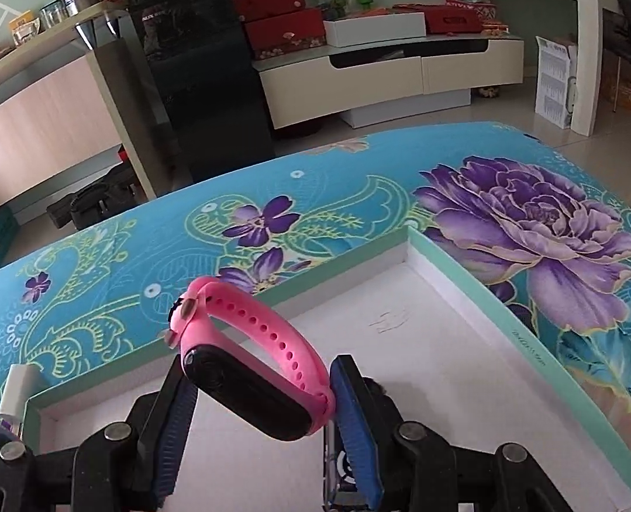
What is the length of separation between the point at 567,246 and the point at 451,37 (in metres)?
1.435

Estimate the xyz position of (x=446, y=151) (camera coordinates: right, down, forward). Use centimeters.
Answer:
(14.1, -11.0, 35.2)

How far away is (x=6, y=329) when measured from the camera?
0.839 ft

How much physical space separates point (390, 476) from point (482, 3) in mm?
2015

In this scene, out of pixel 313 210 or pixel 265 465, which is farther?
pixel 313 210

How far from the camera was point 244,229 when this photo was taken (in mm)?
306

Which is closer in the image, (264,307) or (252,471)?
(264,307)

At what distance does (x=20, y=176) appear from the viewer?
1098 mm

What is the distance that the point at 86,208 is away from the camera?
3.091 ft

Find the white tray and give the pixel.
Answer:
(467,338)

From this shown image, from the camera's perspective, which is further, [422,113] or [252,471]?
[422,113]

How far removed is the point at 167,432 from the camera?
73 mm

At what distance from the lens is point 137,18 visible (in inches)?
32.57

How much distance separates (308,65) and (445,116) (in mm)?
676

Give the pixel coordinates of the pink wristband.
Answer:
(262, 367)

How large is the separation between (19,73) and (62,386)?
1603mm

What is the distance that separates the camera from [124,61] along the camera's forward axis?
39.23 inches

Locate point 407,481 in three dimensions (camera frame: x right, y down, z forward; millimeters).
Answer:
(22, 47, 64)

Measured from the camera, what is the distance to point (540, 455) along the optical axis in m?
0.139
